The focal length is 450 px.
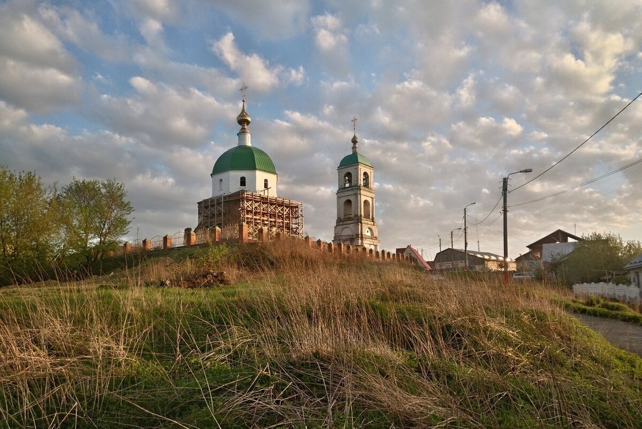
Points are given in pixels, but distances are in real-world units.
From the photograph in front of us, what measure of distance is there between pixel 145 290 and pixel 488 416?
7411mm

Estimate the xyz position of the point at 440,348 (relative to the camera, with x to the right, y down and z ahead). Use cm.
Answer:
(169, 190, 643)

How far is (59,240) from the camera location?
24.7m

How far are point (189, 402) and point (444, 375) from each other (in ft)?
9.75

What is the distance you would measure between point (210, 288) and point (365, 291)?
14.3 ft

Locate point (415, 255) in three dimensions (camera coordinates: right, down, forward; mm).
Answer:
(12464, 5438, 59719)

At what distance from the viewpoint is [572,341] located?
7.23m

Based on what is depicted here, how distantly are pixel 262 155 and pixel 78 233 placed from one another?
65.2ft

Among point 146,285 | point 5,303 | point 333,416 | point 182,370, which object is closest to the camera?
point 333,416

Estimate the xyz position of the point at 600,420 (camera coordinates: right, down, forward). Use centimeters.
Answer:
(266, 197, 432)

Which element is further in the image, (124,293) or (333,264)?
(333,264)

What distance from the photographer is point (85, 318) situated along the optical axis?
22.4 ft

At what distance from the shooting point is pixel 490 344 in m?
6.64

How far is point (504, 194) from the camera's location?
23016 millimetres

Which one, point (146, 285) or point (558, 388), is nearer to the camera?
point (558, 388)

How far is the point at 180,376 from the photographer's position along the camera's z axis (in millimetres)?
5336

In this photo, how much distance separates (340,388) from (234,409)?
3.82ft

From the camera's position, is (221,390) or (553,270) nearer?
(221,390)

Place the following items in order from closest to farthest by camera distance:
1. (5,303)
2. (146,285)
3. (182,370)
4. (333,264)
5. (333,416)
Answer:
(333,416) < (182,370) < (5,303) < (146,285) < (333,264)

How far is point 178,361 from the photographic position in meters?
5.61

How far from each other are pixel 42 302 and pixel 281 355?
4.12m

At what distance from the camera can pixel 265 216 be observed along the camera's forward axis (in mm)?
40719

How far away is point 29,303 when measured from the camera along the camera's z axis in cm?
704
